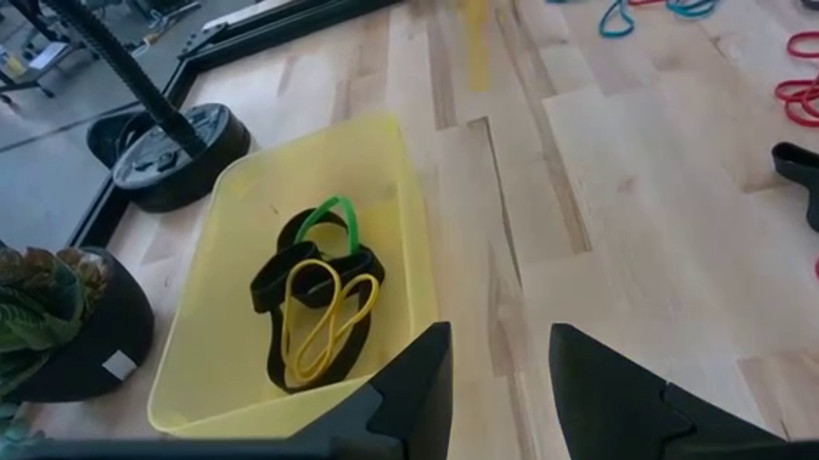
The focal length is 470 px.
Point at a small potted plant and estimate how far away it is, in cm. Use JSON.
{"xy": [75, 314], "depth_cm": 25.5}
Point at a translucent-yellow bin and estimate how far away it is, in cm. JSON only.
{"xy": [215, 399], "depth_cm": 23.0}
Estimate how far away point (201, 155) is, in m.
0.408
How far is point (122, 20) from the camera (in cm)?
349.7
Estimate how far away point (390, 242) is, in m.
0.311
